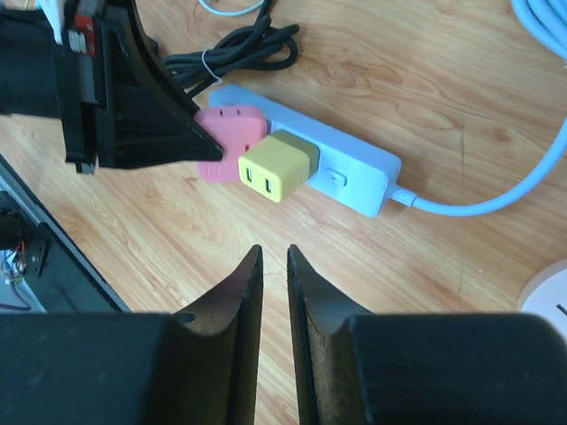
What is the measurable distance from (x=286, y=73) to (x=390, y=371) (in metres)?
0.32

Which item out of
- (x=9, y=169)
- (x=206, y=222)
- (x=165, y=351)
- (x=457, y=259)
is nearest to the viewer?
(x=165, y=351)

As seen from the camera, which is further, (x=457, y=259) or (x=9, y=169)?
(x=9, y=169)

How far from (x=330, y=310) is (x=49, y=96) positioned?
7.69 inches

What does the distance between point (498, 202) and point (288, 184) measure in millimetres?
133

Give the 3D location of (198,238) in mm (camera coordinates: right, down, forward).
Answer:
(-93, 28, 383)

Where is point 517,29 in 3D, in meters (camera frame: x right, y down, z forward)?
(0.151, -0.118, 0.223)

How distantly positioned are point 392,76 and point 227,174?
0.487 ft

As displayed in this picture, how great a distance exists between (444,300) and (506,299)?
0.04 metres

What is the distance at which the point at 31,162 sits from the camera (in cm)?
59.2

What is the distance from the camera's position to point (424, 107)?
0.837 ft

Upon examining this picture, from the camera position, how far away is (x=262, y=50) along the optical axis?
28.6cm

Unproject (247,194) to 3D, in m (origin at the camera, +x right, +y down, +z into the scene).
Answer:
(-0.036, -0.017, 0.345)

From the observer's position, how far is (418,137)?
0.846 feet

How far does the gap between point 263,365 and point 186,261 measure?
5.56 inches

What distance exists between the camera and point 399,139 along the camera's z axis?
0.27m

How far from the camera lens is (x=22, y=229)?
59.3 centimetres

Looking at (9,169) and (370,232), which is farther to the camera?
(9,169)

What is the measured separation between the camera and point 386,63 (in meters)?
0.27

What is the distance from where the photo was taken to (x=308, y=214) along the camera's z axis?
1.016 feet

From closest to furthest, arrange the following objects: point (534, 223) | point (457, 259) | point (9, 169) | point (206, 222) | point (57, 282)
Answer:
point (534, 223)
point (457, 259)
point (206, 222)
point (57, 282)
point (9, 169)

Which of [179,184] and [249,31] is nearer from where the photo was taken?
[249,31]

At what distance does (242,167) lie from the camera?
24.4cm
